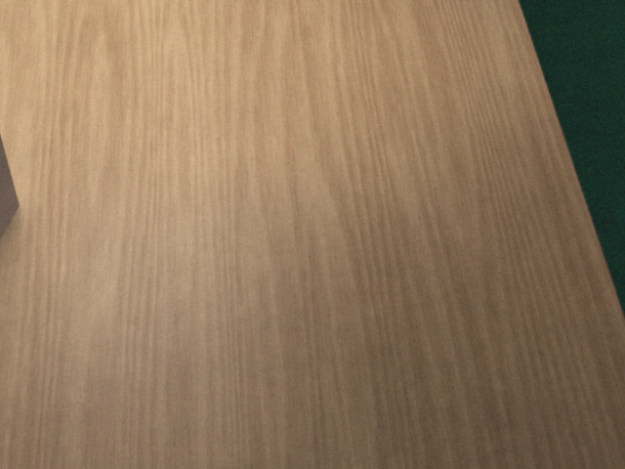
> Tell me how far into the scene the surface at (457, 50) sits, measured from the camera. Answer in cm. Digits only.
85.9
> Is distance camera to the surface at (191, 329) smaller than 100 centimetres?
Yes
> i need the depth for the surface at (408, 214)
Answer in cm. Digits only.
74.3
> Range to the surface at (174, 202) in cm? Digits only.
74.1
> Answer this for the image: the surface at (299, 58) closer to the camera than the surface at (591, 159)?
Yes
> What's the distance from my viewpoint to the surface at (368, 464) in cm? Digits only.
61.8
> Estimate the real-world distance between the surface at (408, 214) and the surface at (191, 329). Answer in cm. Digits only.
18.0
